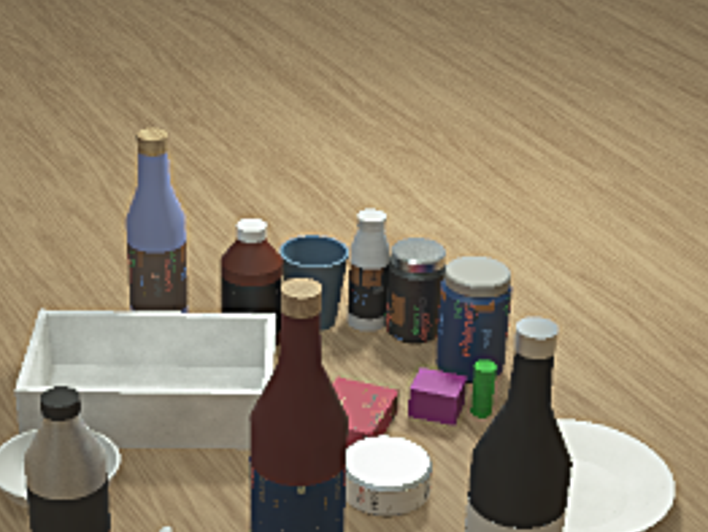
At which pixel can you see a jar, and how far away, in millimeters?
(474,314), 1493 millimeters

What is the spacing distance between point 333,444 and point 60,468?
0.214m

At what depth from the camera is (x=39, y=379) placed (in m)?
1.466

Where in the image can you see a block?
(436,395)

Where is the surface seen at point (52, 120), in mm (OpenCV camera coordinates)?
(-416, -200, 2102)

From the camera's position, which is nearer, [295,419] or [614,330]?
[295,419]

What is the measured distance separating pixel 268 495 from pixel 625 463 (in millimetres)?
421

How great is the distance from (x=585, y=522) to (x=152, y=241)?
0.521 metres

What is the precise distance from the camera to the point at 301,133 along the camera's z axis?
209.7 cm

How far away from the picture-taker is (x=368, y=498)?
4.341ft

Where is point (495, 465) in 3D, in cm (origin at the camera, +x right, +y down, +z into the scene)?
(10.3, 14.6, 107.3)

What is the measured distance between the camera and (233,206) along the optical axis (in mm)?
1885

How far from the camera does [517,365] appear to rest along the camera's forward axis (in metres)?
1.052

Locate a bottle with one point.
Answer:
(514, 519)

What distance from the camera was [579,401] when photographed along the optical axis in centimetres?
151.5

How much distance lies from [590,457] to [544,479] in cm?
36.0

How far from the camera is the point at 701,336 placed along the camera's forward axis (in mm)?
1642

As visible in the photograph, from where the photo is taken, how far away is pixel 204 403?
1395mm
